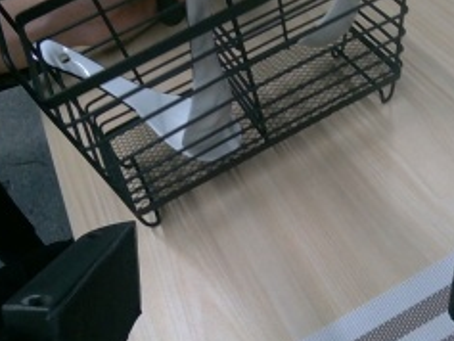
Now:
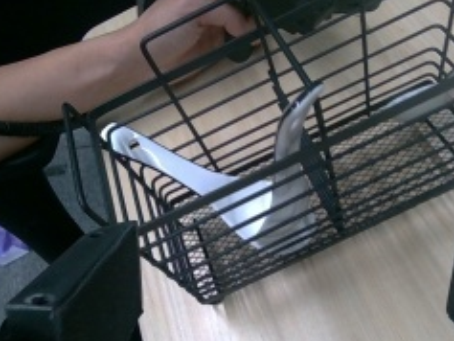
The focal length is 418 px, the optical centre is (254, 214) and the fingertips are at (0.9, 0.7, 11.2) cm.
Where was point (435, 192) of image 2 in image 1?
[344, 103]
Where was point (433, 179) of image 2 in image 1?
[344, 95]
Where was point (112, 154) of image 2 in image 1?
[42, 63]
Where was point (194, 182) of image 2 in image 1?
[123, 94]
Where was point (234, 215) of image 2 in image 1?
[163, 123]
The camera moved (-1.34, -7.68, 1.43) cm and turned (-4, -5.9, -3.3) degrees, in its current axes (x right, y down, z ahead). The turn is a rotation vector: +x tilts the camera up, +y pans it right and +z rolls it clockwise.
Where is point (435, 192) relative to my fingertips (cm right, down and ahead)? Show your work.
In image 1: (344, 103)
Lens distortion: small
Without the rotation = (344, 103) rotated by (4, 5.9, 3.3) degrees = (400, 74)
Disparity in y = 74 - 192 = -118 px
Pixels from centre = 74 - 214 = -140 px
Depth = (focal length · move down - pixels from centre · move ahead) / disparity = (418 · (-7.68) - (-140) · 1.43) / (-118) = (-3210.24 - (-200.2)) / (-118) = -3010.04 / (-118) = 25.5 cm
Right of the camera = (x - centre x) · depth / focal length = (435 - 254) · 25.5 / 418 = 11.0 cm
Down from the camera = (y - centre y) · depth / focal length = (192 - 214) · 25.5 / 418 = -1.3 cm
Offset = (right, down, depth) - fingertips = (11.0, -1.3, 25.5) - (0.9, 0.7, 11.2) = (10.1, -2.0, 14.3) cm
Between the fingers? no
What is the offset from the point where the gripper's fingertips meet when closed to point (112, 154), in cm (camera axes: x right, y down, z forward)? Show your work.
In image 1: (42, 63)
Lens distortion: small
Without the rotation = (42, 63) rotated by (4, 5.9, 3.3) degrees = (98, 26)
Disparity in y = 26 - 154 = -128 px
Pixels from centre = 26 - 214 = -188 px
Depth = (focal length · move down - pixels from centre · move ahead) / disparity = (418 · (-7.68) - (-188) · 1.43) / (-128) = (-3210.24 - (-268.84)) / (-128) = -2941.4 / (-128) = 23.0 cm
Right of the camera = (x - centre x) · depth / focal length = (112 - 254) · 23.0 / 418 = -7.8 cm
Down from the camera = (y - centre y) · depth / focal length = (154 - 214) · 23.0 / 418 = -3.3 cm
Offset = (right, down, depth) - fingertips = (-7.8, -3.3, 23.0) - (0.9, 0.7, 11.2) = (-8.7, -4.0, 11.8) cm
Between the fingers? no
